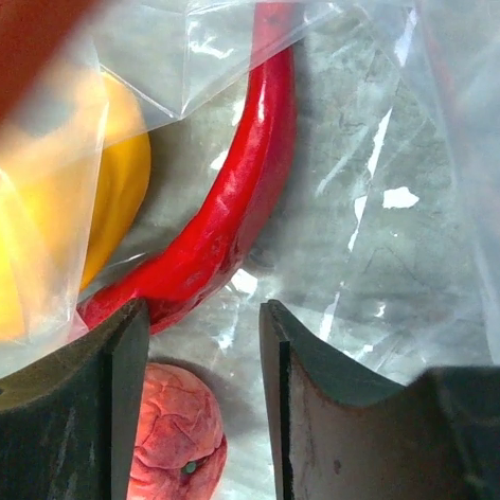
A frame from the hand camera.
The lateral offset of the pepper seen at <188, 272> from the gripper fingertips is 5 mm to the left.
